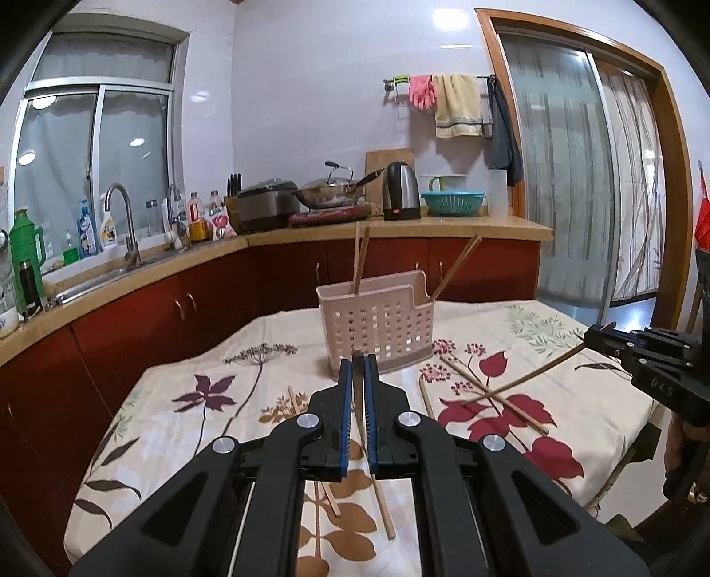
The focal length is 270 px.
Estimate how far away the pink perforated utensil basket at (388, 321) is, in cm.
44.9
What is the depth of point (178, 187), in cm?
124.5
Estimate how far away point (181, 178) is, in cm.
122.2
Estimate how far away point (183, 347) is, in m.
0.74
